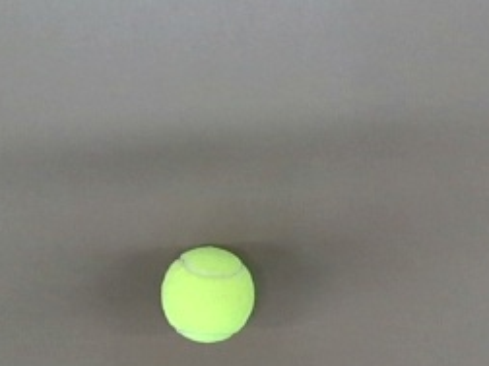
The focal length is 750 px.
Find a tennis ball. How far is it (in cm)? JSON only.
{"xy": [206, 285], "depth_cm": 48.2}
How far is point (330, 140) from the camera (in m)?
0.52
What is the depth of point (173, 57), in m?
0.51
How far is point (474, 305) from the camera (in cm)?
54.8
